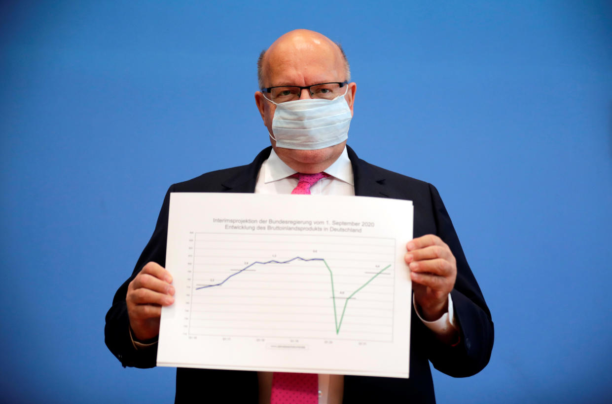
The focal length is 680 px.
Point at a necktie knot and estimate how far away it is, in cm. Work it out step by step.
Position in the image: (306, 181)
Edge pixels: (291, 191), (325, 173)
Size in the image = sqrt((325 - 291)**2 + (191 - 173)**2) = 38 px
Actual size ~ 6.8 cm
Distance = focal length * actual size / size in the image = 680 * 6.8 / 38 = 121.7 cm
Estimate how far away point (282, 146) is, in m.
1.174
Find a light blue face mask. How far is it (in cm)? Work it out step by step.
Position in the image: (311, 123)
Edge pixels: (271, 129), (352, 117)
Size in the image = sqrt((352 - 271)**2 + (129 - 117)**2) = 82 px
Actual size ~ 13.9 cm
Distance = focal length * actual size / size in the image = 680 * 13.9 / 82 = 115.3 cm
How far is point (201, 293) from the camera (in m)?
0.971
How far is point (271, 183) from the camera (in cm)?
120.8
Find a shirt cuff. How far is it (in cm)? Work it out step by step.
Position in the image: (441, 322)
Edge pixels: (414, 310), (456, 325)
Size in the image = sqrt((456 - 414)**2 + (325 - 310)**2) = 45 px
Actual size ~ 6.6 cm
Distance = focal length * actual size / size in the image = 680 * 6.6 / 45 = 99.7 cm
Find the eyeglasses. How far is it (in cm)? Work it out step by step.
Position in the image: (312, 89)
Edge pixels: (262, 92), (347, 83)
Size in the image = sqrt((347 - 262)**2 + (92 - 83)**2) = 85 px
Actual size ~ 15.0 cm
Distance = focal length * actual size / size in the image = 680 * 15.0 / 85 = 120.0 cm
